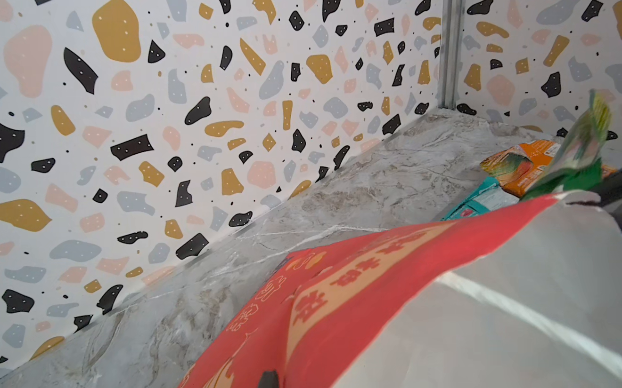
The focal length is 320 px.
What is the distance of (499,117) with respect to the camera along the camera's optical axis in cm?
71.9

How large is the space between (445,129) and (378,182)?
20.7cm

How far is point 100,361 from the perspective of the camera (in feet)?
1.297

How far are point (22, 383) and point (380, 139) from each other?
729 mm

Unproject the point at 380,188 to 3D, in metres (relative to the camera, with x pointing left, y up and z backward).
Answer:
(-0.120, 0.007, -0.572)

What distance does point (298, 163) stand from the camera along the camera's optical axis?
0.610 metres

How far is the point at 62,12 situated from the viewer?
1.094ft

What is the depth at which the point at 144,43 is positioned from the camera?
0.391 meters

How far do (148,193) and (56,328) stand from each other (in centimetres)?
23.8

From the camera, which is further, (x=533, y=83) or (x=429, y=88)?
(x=429, y=88)

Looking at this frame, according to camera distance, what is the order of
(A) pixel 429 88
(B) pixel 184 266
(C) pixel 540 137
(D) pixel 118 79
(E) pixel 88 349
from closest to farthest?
1. (D) pixel 118 79
2. (E) pixel 88 349
3. (B) pixel 184 266
4. (C) pixel 540 137
5. (A) pixel 429 88

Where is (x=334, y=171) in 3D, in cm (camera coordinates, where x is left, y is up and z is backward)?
(-4.4, 3.9, -63.6)

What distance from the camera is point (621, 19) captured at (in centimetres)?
52.4

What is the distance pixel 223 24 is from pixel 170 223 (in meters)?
0.291

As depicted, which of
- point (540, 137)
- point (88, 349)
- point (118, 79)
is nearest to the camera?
point (118, 79)

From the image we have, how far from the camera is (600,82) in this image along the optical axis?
571 millimetres

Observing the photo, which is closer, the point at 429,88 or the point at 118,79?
the point at 118,79

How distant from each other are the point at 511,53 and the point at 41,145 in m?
0.789

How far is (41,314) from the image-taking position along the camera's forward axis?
1.388 ft

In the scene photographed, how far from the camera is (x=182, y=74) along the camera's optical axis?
0.431 meters

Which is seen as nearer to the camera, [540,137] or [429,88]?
[540,137]

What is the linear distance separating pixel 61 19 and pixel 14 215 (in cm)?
22.8

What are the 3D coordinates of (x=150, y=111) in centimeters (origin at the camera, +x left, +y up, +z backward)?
(22.2, 10.5, -42.2)
